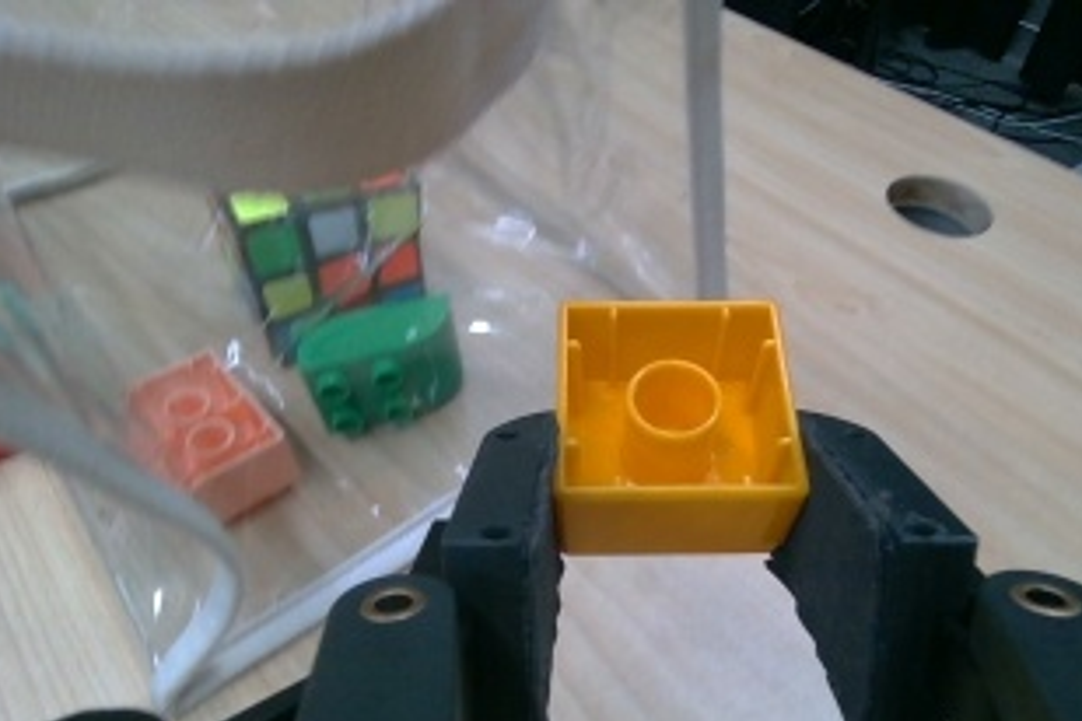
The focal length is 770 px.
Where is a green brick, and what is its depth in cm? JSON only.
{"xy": [383, 365], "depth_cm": 22.7}
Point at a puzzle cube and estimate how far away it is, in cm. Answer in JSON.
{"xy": [320, 243], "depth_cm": 23.5}
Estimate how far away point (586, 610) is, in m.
0.212
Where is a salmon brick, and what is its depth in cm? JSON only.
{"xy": [211, 432], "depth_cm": 21.5}
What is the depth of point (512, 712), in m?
0.072
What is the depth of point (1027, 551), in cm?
23.5
